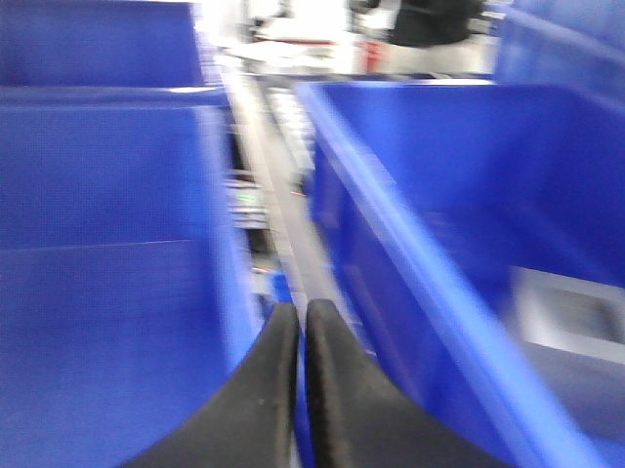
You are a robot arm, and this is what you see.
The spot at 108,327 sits 16.6 in from the camera.
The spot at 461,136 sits 22.9 in from the camera.
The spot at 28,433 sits 13.3 in from the camera.
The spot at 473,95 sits 21.8 in from the camera.
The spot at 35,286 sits 18.1 in from the camera.
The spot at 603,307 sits 15.0 in from the camera.
